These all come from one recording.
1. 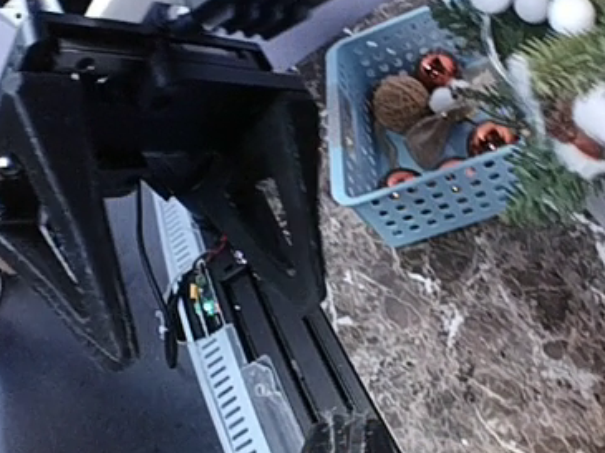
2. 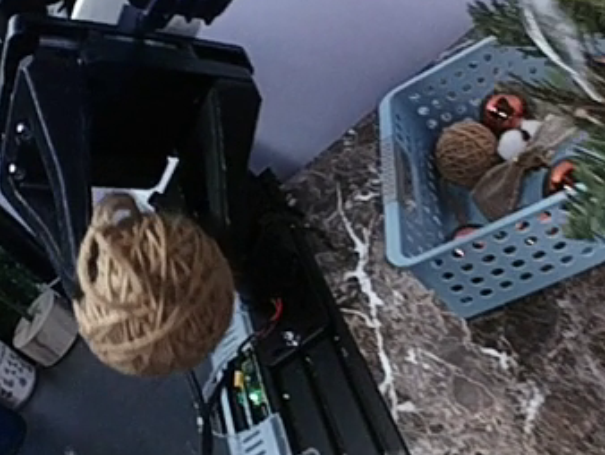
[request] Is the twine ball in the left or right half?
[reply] left
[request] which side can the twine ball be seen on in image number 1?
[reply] right
